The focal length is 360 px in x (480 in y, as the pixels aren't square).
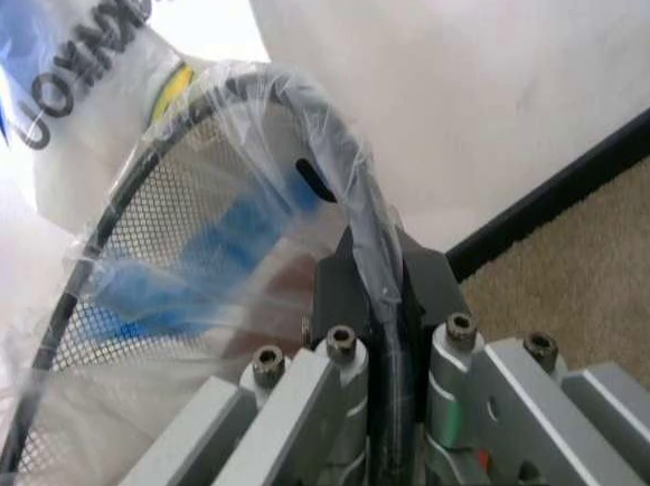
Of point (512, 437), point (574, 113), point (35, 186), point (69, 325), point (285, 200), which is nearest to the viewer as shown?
point (512, 437)

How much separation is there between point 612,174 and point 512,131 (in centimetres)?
16.3

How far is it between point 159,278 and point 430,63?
0.31 meters

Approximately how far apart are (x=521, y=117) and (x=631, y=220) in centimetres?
17.3

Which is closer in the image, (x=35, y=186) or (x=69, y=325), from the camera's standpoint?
(x=69, y=325)

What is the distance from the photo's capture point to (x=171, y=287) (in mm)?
211

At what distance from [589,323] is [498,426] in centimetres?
43.5

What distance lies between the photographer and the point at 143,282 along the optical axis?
8.22 inches

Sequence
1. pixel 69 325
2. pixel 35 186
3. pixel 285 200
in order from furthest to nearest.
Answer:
1. pixel 35 186
2. pixel 69 325
3. pixel 285 200

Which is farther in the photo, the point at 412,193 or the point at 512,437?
the point at 412,193

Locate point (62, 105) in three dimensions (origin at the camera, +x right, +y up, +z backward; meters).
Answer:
(-0.228, 0.090, -0.317)

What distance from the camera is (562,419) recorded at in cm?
6.1

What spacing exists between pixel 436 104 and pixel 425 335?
13.96 inches

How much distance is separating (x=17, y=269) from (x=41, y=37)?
24.0 cm

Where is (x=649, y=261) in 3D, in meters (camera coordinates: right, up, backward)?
(0.373, -0.016, -0.405)

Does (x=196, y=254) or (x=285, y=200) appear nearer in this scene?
(x=285, y=200)

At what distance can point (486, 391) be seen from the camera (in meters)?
0.08

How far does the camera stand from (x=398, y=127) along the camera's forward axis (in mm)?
411

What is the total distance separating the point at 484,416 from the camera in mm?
78

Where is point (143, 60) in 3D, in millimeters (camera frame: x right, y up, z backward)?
(-170, 128, -342)

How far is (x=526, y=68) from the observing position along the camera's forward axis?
0.40m

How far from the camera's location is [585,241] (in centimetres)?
45.6

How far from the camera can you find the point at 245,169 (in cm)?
17.5
